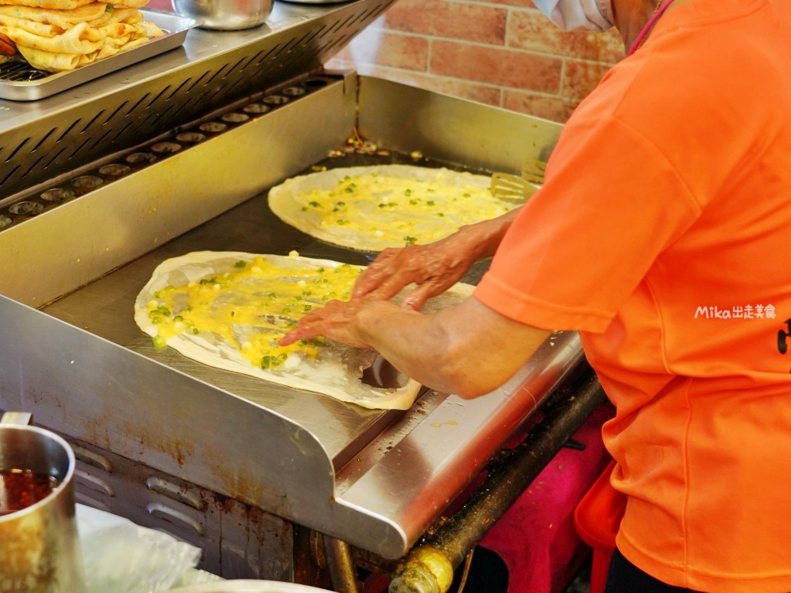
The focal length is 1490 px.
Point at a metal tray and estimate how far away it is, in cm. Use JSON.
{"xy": [18, 73], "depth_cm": 175.4}
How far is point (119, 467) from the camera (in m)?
1.677
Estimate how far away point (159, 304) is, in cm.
186.4
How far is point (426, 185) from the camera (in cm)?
232.8
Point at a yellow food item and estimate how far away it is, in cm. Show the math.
Position in the image: (259, 316)
Edge pixels: (143, 288), (418, 383)
Size in pixels = √((418 - 143)² + (383 - 288)²) = 291 px
Actual size ≈ 36.5 cm
Distance = focal length · actual size / size in pixels = 1490 · 36.5 / 291 = 186.9 cm
